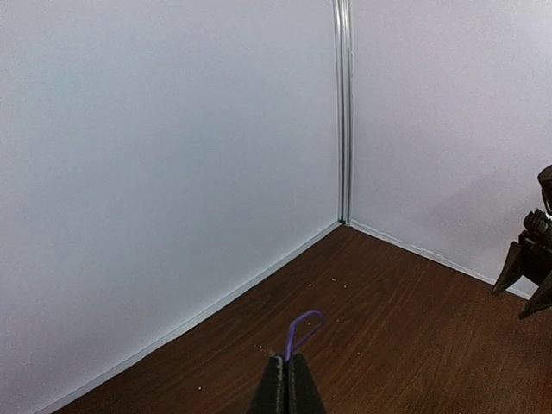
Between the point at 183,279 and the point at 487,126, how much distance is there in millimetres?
738

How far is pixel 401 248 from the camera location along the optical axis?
29.54 inches

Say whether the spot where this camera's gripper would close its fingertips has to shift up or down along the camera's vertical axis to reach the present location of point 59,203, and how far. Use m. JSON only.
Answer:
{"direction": "up", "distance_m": 0.071}

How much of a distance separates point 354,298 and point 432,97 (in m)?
0.50

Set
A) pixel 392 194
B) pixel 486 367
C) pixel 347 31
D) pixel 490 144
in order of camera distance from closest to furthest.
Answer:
1. pixel 486 367
2. pixel 490 144
3. pixel 347 31
4. pixel 392 194

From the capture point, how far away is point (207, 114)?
19.49 inches

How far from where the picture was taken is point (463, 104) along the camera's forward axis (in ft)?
1.76

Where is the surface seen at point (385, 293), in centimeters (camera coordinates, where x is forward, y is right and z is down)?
(61.6, 23.1, 17.7)

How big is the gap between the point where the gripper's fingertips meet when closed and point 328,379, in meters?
0.43

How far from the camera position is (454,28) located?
1.545 ft

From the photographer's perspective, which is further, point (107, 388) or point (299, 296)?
point (299, 296)

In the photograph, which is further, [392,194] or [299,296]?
[392,194]

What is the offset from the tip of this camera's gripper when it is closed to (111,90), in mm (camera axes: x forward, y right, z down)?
(266, -260, -243)

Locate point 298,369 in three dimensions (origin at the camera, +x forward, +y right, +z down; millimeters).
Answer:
(79, 5, 46)

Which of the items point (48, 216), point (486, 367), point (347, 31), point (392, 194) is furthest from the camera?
point (392, 194)

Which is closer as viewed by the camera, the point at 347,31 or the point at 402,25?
the point at 402,25

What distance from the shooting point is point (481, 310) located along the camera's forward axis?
0.52m

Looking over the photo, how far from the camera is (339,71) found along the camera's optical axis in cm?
70.8

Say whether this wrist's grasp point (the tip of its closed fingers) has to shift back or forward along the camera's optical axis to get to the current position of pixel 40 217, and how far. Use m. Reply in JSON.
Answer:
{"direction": "forward", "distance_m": 0.239}

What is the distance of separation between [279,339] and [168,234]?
0.968 ft

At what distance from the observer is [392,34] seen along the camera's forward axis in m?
0.58

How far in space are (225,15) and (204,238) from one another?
1.438 feet

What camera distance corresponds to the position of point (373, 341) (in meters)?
0.51

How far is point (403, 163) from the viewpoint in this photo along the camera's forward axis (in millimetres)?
715

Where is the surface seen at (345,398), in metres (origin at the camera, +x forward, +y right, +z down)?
(0.412, 0.104, 0.306)

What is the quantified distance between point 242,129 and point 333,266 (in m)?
0.40

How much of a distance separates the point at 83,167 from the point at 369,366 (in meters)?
0.58
